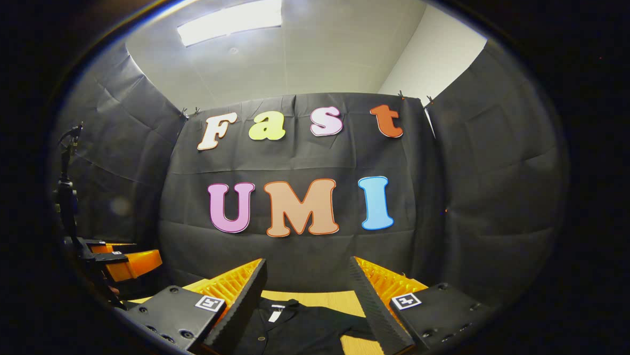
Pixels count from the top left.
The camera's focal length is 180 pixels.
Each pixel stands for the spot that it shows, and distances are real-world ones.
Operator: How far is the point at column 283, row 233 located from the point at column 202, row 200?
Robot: 21.9 in
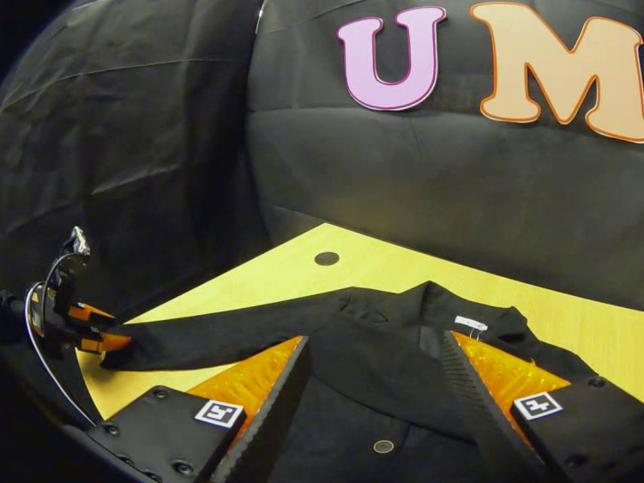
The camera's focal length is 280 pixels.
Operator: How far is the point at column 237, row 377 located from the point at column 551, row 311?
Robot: 19.7 in
